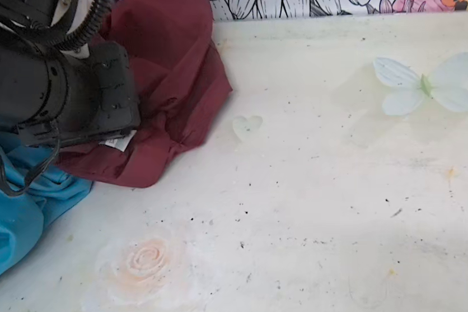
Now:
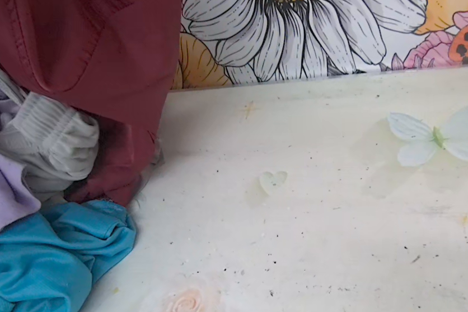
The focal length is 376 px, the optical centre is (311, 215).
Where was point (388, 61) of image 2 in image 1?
[376, 3]
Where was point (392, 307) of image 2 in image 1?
[370, 262]
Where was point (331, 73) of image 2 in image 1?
[313, 13]
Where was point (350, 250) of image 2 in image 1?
[327, 202]
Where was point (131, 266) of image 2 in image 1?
[87, 212]
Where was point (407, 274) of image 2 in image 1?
[387, 228]
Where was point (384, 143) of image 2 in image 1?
[368, 90]
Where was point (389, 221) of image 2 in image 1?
[371, 172]
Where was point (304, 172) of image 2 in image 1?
[281, 118]
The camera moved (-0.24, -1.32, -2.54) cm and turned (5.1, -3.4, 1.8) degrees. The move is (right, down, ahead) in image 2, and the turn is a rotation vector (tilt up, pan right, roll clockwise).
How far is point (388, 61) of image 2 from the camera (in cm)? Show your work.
In image 1: (376, 3)
Lens distortion: small, but non-square pixels can throw off triangulation
Estimated depth: about 51.2 cm
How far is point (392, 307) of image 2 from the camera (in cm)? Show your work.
In image 1: (370, 262)
Lens distortion: small, but non-square pixels can throw off triangulation
Estimated depth: about 31.5 cm
